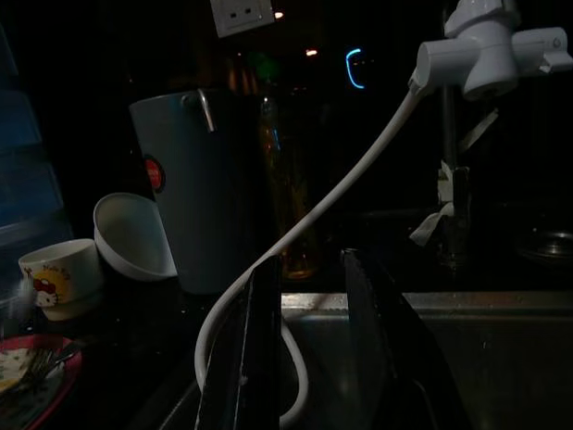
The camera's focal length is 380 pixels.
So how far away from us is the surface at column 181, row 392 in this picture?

Roughly 13.3 inches

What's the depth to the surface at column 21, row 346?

Roughly 14.4 inches

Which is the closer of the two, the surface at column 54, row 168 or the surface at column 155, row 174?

The surface at column 155, row 174

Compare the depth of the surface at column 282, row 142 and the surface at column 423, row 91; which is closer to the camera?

The surface at column 423, row 91

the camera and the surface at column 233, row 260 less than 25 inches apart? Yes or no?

Yes

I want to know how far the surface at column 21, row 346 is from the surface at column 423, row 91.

Roughly 17.0 inches

